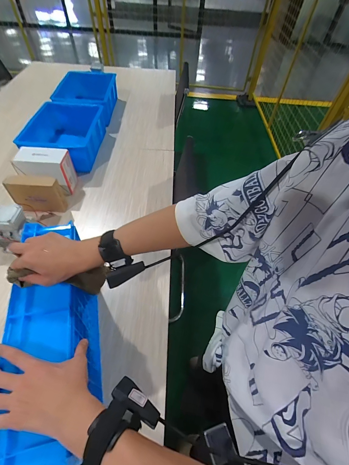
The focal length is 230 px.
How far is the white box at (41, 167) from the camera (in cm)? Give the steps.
Opposite edges: (14, 155), (77, 182)
Physical size ≈ 29.0 cm
Size in the image = sqrt((77 - 14)^2 + (182 - 155)^2) = 69 px
Depth = focal length * physical size / size in the image = 230 * 29.0 / 69 = 96.7 cm
